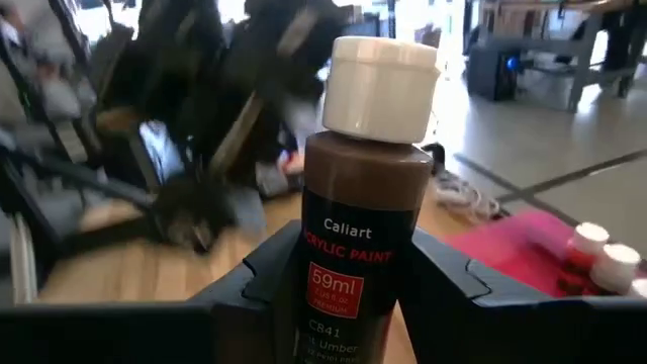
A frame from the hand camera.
<question>What distance separates point (161,93) from the camera?</question>
<answer>Roughly 0.6 feet from the viewpoint.</answer>
<question>What's the camera's distance to point (307,34)?</question>
<answer>That's 0.6 feet.</answer>
<question>Now find how far the brown paint bottle seen at (364,192) is from point (558,115).</question>
<answer>About 11.3 feet apart.</answer>
